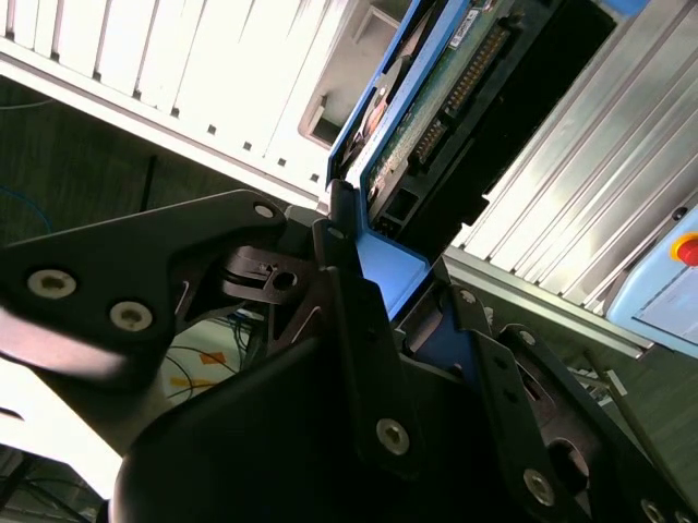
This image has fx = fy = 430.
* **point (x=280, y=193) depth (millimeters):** 488
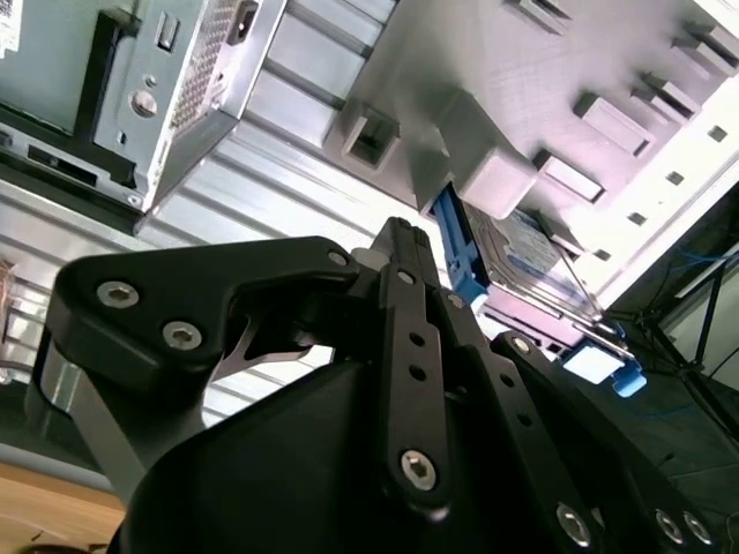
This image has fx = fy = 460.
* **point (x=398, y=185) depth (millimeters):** 357
